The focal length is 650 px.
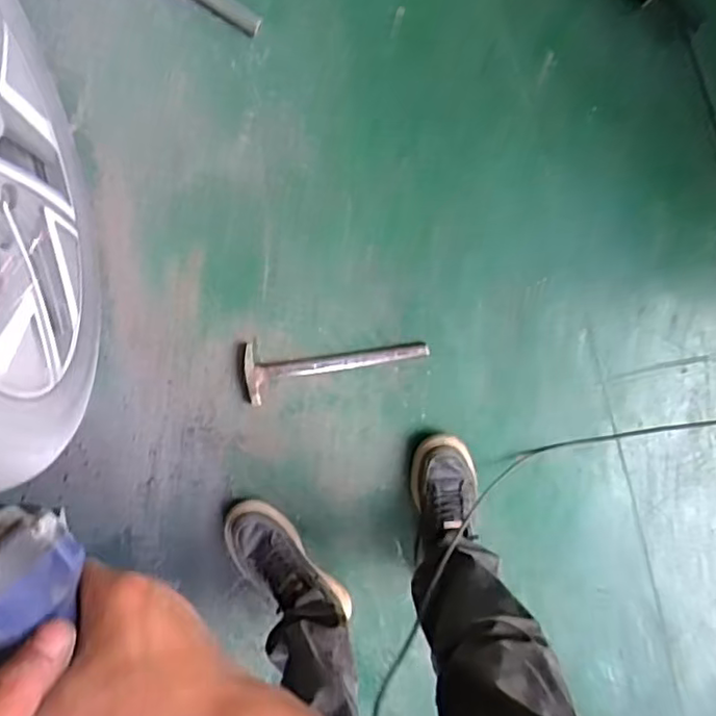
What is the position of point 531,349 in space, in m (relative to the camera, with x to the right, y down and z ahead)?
(0.291, -0.015, 1.099)

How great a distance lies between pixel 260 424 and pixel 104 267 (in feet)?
1.13

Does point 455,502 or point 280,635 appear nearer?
point 280,635

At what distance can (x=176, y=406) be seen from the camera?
41.46 inches

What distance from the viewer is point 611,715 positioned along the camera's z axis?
1180mm

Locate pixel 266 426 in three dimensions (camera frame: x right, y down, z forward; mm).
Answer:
(-149, 112, 1074)

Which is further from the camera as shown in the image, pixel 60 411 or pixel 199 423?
pixel 199 423

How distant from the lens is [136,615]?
1.059 ft

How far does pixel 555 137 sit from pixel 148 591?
3.056ft

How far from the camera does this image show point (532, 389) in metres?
1.11

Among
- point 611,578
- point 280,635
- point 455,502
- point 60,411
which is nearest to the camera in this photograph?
point 60,411

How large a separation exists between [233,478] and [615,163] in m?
0.80

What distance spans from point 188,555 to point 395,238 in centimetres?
62.2

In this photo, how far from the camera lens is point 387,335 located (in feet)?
3.52

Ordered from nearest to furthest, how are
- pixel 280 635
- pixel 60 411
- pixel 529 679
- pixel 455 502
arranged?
1. pixel 529 679
2. pixel 60 411
3. pixel 280 635
4. pixel 455 502

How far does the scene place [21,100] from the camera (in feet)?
2.67

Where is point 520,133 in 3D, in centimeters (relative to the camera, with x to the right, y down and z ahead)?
(25.5, -35.1, 102.5)

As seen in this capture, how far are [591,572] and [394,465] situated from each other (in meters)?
0.41

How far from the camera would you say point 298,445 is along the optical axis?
108.4cm

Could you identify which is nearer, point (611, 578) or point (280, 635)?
point (280, 635)

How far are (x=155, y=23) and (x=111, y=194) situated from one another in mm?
259

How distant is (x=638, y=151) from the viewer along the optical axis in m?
1.02

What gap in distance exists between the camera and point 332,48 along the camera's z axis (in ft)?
3.19
